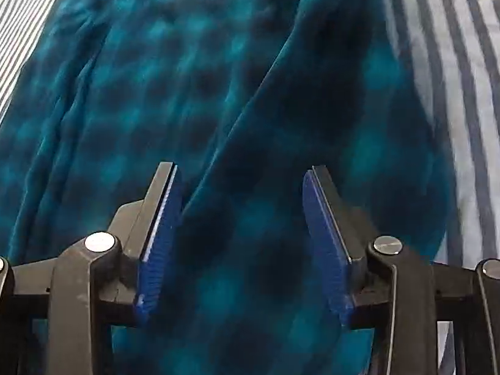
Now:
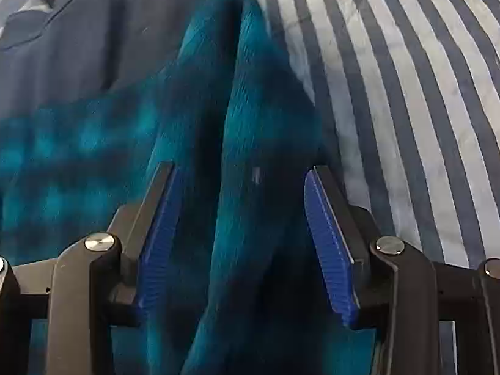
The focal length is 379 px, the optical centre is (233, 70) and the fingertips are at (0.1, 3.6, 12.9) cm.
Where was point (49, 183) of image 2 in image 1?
[156, 17]
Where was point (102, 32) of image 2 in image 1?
out of view
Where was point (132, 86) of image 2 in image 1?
out of view
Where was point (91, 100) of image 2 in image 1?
out of view
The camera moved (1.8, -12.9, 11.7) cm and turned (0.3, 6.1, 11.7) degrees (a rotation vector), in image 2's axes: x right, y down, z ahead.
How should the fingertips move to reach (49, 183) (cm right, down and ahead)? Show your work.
Match in image 1: (156, 17)
Lens distortion: too large to triangulate
Estimated depth ~ 27.3 cm
Right of the camera ~ -14.9 cm
Down from the camera ~ 9.2 cm
From the fingertips = (right, down, depth) - fingertips = (-14.9, 9.2, 27.3) - (0.1, 3.6, 12.9) = (-15.0, 5.6, 14.4) cm
Between the fingers? no
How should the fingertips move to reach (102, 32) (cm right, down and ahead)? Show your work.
Match in image 1: out of view, so can't triangulate
Estimated depth ~ 34.0 cm
Right of the camera ~ -12.3 cm
Down from the camera ~ -3.6 cm
From the fingertips = (right, down, depth) - fingertips = (-12.3, -3.6, 34.0) - (0.1, 3.6, 12.9) = (-12.4, -7.2, 21.1) cm
Between the fingers? no
